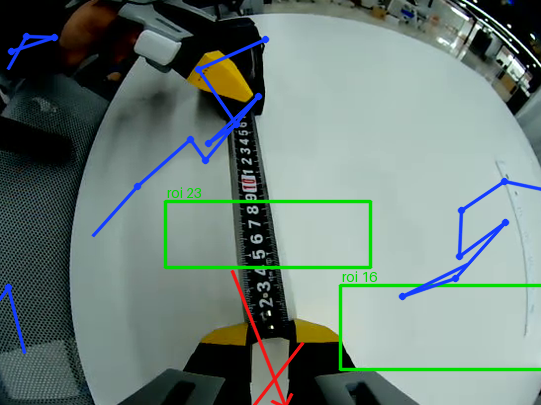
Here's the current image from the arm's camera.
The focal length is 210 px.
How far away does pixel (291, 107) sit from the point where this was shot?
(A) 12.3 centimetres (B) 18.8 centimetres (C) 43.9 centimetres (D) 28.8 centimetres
B
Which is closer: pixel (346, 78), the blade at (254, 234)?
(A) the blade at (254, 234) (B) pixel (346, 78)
A
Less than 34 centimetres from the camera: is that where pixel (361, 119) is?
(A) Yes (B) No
A
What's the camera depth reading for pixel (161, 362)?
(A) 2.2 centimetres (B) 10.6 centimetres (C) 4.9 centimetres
B
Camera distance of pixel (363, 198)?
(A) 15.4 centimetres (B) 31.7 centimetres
A
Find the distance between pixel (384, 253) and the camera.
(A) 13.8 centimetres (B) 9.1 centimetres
A
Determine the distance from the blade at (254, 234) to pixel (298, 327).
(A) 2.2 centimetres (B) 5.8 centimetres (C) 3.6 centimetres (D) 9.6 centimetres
B
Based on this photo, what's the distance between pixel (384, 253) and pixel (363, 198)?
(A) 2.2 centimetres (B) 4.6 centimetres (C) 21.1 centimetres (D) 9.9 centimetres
B
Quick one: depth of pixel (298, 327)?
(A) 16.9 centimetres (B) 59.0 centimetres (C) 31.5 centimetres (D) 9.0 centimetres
D
